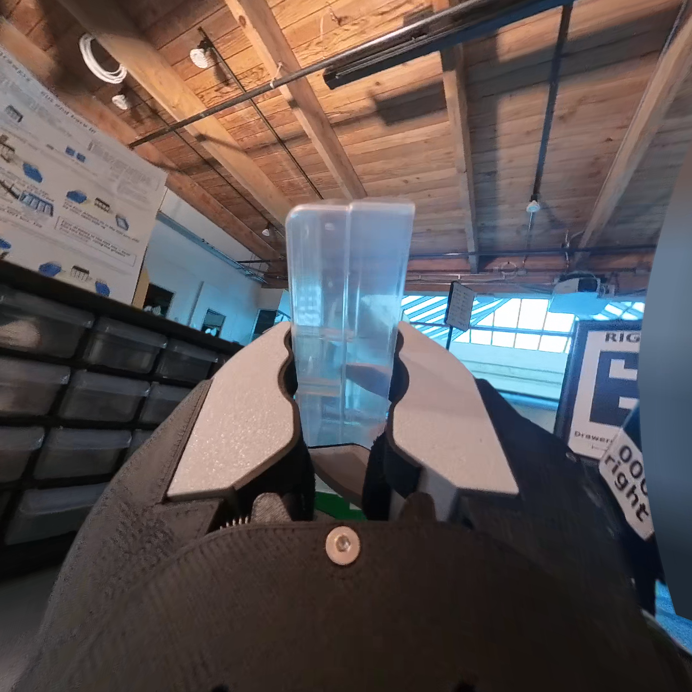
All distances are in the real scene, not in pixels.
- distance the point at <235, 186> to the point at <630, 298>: 5.29 m
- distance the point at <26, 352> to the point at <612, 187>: 3.75 m
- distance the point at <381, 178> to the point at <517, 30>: 1.65 m
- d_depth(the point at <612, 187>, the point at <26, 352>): 2.35 m
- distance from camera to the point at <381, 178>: 3.38 m
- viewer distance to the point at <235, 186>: 4.13 m
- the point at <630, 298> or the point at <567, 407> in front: the point at <567, 407>
